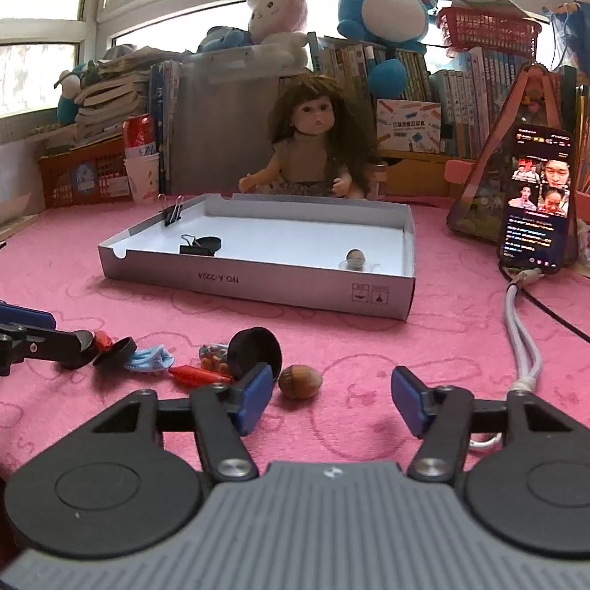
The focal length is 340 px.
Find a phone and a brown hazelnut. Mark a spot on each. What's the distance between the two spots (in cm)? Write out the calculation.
Phone: at (536, 200), depth ≈ 32.1 cm
Brown hazelnut: at (300, 382), depth ≈ 17.1 cm
Difference in the image plane ≈ 28.5 cm
Depth difference = 32.1 - 17.1 = 15.0 cm
Total distance = √(difference in the image plane² + depth difference²) = √(28.5² + 15.0²) = 32.2 cm
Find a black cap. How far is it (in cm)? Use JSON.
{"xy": [254, 352], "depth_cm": 17.7}
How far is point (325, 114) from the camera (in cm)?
48.2
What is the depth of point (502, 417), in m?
0.08
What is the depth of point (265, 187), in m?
0.54
